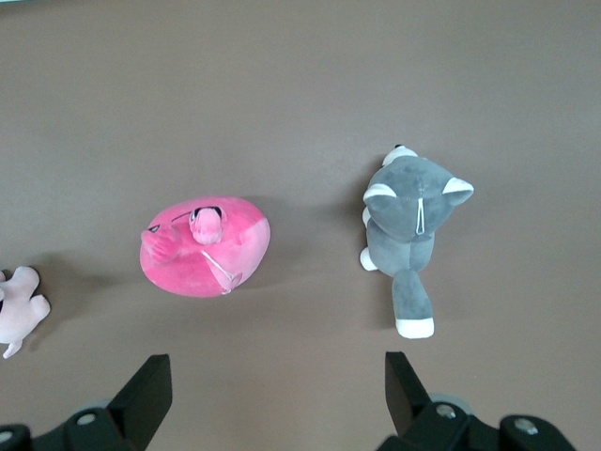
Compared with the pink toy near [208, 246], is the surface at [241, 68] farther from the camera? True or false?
True
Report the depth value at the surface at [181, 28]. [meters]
0.588m
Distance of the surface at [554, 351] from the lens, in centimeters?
62.8cm
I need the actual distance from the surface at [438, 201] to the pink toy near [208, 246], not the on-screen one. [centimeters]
29.7cm
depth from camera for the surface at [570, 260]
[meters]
0.615m
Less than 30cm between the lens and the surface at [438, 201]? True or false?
False
